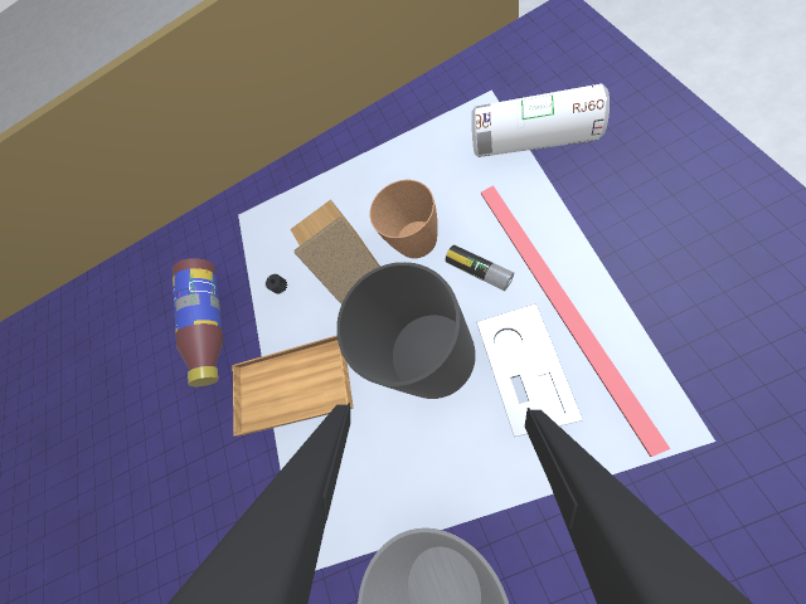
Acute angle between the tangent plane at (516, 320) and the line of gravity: 90°
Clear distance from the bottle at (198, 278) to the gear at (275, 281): 6.6 centimeters
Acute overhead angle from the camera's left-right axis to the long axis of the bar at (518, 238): 67°
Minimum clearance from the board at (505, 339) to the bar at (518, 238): 1.5 centimeters
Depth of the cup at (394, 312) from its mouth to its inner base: 12.7 centimeters
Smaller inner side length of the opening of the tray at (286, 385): 7.5 centimeters
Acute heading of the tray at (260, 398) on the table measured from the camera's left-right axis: 12°
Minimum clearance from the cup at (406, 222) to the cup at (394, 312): 5.8 centimeters
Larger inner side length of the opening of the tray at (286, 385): 13.2 centimeters
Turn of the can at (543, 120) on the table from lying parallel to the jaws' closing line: 2°
